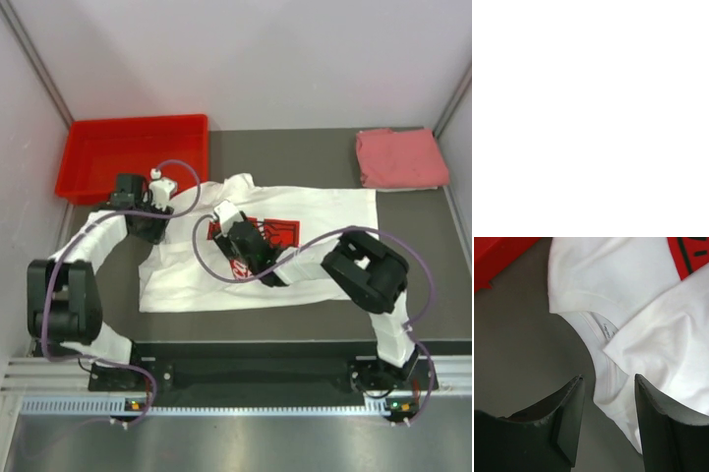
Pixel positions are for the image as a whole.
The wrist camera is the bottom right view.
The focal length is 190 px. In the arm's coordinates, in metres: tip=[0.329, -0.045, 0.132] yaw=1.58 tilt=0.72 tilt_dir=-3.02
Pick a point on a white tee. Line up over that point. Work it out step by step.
White tee: at (703, 349)
Going straight down, the gripper lands at: (617, 356)
Gap right in the image ~ 0.112 m
Gap up in the image ~ 0.009 m
Image right, in the arm's axes = (cos(yaw), sin(yaw)) = (cos(1.58), sin(1.58)) = (-0.009, 1.000)
Image up, in the arm's axes = (-sin(yaw), cos(yaw)) = (-1.000, -0.009)
Move = gap right * image right + gap up * image up = 0.112 * (-0.009, 1.000) + 0.009 * (-1.000, -0.009) = (-0.010, 0.112) m
Target = tip + move = (0.329, -0.045) + (-0.010, 0.112) = (0.319, 0.067) m
Length of the move = sqrt((-0.010)**2 + 0.112**2) = 0.112 m
Lined up before the move (within 0.02 m)? 0.112 >= 0.02, so no
